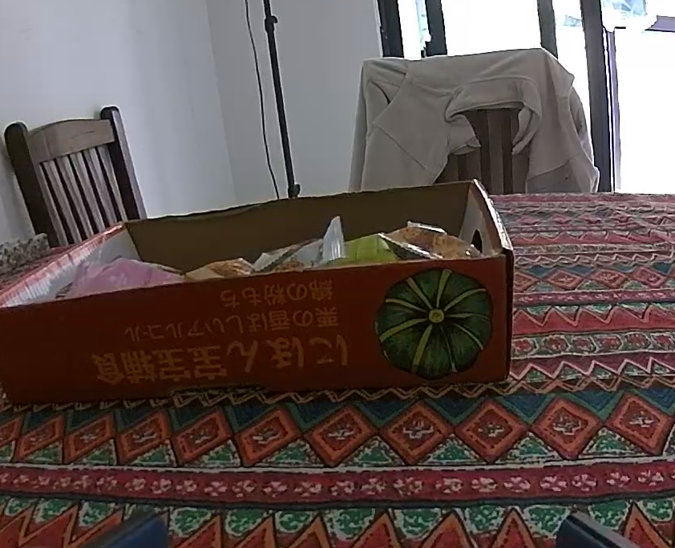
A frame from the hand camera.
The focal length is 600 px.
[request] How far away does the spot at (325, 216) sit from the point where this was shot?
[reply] The spot at (325, 216) sits about 20.5 inches away.
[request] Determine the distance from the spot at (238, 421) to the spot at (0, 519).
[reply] Roughly 5.4 inches in a straight line.
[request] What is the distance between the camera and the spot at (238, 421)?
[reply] I'd estimate 12.0 inches.
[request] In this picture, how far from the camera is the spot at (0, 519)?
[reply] About 9.4 inches.
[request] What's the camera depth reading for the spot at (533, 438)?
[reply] I'd say 10.0 inches.
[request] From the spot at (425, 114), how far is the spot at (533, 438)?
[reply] Just about 44.8 inches.
